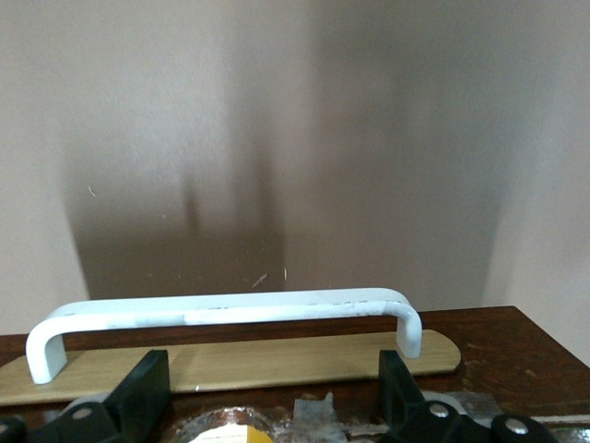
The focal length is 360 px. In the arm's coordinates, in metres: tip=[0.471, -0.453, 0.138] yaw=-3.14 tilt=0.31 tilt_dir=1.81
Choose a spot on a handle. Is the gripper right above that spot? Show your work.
Handle: at (221, 309)
Spot straight below the gripper: (275, 360)
Gap right in the image ≈ -0.020 m
Gap up in the image ≈ 0.033 m
Image right, in the arm's axes = (cos(yaw), sin(yaw)) = (cos(-3.14), sin(-3.14)) = (-1.000, -0.002)
Image up, in the arm's axes = (-sin(yaw), cos(yaw)) = (0.002, -1.000)
Move = gap right * image right + gap up * image up = -0.020 * (-1.000, -0.002) + 0.033 * (0.002, -1.000) = (0.020, -0.033) m
Goal = tip + move = (0.471, -0.453) + (0.020, -0.033) = (0.491, -0.486) m
Length of the move = sqrt(0.020^2 + (-0.033)^2) = 0.039 m
Lined up (within 0.02 m)? 0.039 >= 0.02, so no
